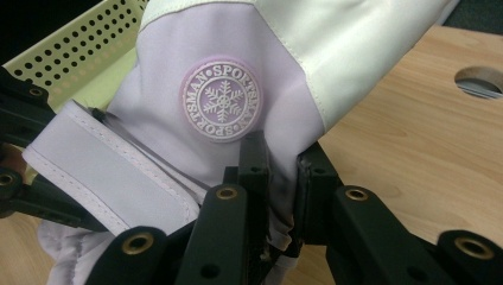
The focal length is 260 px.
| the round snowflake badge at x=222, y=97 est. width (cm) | 2.8 |
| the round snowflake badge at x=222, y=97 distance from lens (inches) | 3.6 |
